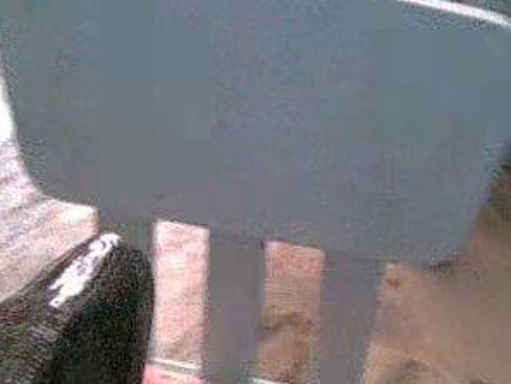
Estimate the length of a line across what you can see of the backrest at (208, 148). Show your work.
Real size ≈ 34.1 cm
Endpoints: (7, 83), (465, 233)
Apparent size = √((465 - 7)² + (233 - 83)²) = 482 px
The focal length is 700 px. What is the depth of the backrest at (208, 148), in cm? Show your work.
Depth = focal length × real size / apparent size = 700 × 34.1 / 482 = 49.5 cm
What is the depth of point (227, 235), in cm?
53.9
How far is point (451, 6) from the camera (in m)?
0.452
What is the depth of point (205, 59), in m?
0.467
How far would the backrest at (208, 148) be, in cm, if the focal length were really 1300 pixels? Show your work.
Depth = focal length × real size / apparent size = 1300 × 34.1 / 482 = 92.0 cm
